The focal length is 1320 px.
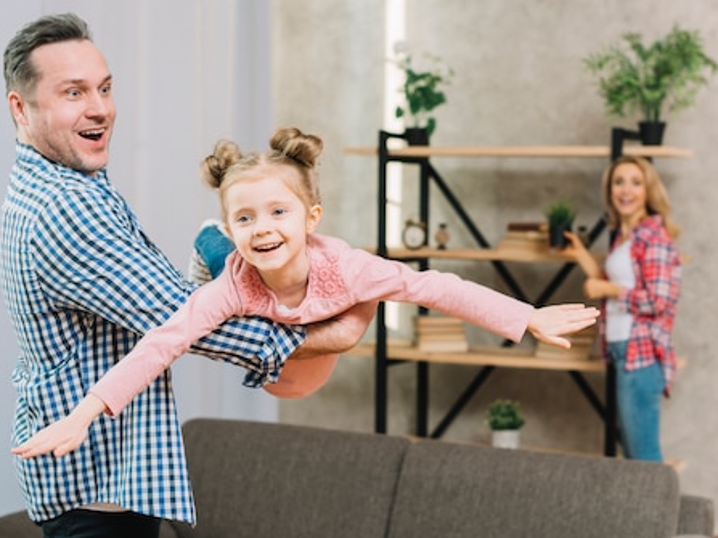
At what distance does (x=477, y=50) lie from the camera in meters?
5.92

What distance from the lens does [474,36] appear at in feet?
19.4

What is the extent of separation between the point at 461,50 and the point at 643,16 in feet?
2.76

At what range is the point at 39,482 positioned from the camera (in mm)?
1997

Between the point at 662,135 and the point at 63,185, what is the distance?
3611 mm

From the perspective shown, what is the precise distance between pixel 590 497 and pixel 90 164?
1.85 m

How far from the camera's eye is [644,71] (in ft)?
17.0

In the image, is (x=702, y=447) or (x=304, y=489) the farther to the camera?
(x=702, y=447)

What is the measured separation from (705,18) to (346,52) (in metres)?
1.70

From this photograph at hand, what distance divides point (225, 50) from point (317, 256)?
11.5ft

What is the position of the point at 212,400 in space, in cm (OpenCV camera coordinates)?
(-58, 53, 530)

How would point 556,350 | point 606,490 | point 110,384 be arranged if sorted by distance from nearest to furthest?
point 110,384, point 606,490, point 556,350

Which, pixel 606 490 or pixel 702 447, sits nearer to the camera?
pixel 606 490

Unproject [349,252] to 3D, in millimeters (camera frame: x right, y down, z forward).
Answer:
(-14, -24, 1962)

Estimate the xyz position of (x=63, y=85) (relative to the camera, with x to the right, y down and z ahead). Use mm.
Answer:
(-435, -270, 1966)

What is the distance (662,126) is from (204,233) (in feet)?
10.9

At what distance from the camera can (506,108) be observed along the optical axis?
5.86 meters

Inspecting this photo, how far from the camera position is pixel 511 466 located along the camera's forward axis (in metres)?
3.54

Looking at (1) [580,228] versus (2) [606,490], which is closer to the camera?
(2) [606,490]

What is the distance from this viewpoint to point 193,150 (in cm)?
501

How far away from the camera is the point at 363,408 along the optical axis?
631 cm

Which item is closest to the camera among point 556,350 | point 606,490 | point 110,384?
point 110,384

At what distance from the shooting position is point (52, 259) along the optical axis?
6.35 ft
